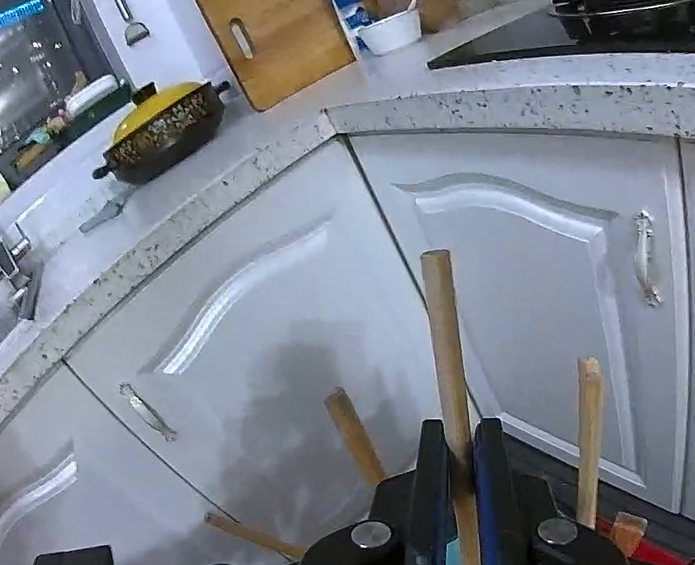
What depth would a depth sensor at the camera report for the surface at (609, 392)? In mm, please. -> 568 mm
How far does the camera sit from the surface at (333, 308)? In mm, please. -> 721 mm
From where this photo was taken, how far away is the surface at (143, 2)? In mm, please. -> 918 mm
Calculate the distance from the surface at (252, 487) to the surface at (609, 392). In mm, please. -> 534 mm
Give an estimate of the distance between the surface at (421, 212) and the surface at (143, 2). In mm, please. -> 829 mm
